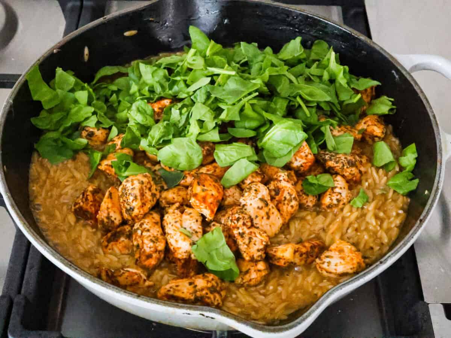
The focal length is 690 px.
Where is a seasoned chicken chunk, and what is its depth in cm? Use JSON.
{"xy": [182, 236], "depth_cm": 44.1}
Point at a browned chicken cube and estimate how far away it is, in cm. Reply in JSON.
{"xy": [194, 290], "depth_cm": 41.8}
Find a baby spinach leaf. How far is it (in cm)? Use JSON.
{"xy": [216, 255], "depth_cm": 43.5}
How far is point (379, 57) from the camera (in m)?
0.518
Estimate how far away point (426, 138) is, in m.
0.482
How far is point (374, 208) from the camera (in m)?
0.479
